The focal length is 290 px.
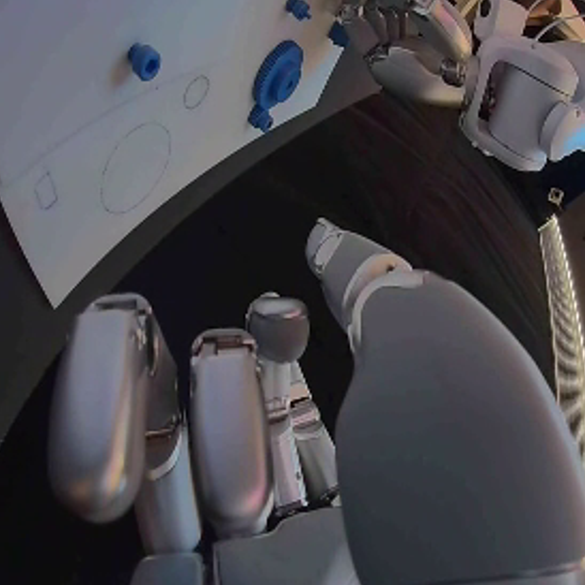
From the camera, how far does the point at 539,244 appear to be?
186.4cm

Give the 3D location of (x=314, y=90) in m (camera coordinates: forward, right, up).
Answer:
(0.380, 0.022, 0.232)

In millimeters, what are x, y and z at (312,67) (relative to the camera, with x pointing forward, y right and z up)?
(323, 15, 225)

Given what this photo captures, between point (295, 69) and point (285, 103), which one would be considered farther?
point (285, 103)

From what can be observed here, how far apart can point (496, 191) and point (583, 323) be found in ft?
3.528

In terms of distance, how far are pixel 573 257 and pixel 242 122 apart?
2515mm

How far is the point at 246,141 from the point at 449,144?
196.0cm

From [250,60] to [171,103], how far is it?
0.081m

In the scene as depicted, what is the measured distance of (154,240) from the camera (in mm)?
296

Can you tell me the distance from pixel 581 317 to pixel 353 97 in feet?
6.085

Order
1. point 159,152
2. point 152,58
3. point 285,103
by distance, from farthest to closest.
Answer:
1. point 285,103
2. point 159,152
3. point 152,58

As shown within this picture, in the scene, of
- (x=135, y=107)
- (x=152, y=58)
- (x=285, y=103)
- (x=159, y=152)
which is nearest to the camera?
(x=152, y=58)

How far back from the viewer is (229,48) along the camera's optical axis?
0.633 ft

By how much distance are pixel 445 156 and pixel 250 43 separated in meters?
1.837

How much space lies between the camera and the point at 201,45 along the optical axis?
0.554ft

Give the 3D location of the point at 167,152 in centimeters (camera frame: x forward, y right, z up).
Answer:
(21.7, -10.3, 9.0)

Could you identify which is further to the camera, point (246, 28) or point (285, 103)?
point (285, 103)

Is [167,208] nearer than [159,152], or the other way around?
[159,152]

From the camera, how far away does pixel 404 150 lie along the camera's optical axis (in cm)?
141.5

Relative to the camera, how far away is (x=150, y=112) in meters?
0.173

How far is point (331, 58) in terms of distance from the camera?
1.123 feet

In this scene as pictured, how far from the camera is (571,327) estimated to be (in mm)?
1225

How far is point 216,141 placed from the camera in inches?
10.64
